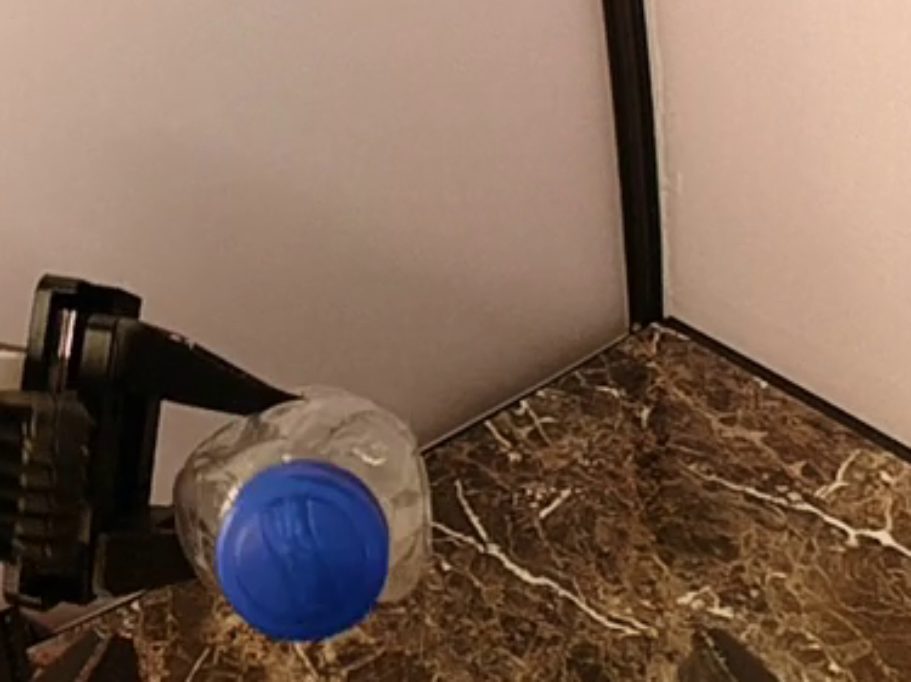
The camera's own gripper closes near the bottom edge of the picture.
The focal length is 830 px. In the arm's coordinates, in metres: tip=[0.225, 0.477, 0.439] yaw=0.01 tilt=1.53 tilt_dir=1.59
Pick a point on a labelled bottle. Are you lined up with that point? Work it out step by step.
Labelled bottle: pixel (300, 503)
Going straight down, the gripper lands: below the image
Gap right in the image ≈ -0.020 m
Gap up in the image ≈ 0.041 m
Image right, in the arm's axes = (cos(yaw), sin(yaw)) = (cos(0.01), sin(0.01)) = (1.000, 0.010)
Image up, in the arm's axes = (-sin(yaw), cos(yaw)) = (-0.010, 1.000)
Move = gap right * image right + gap up * image up = -0.020 * (1.000, 0.010) + 0.041 * (-0.010, 1.000) = (-0.020, 0.041) m
Target = tip + move = (0.225, 0.477) + (-0.020, 0.041) = (0.205, 0.518) m
Length of the move = sqrt((-0.020)^2 + 0.041^2) = 0.046 m
Lined up (within 0.02 m)? 0.046 >= 0.02, so no
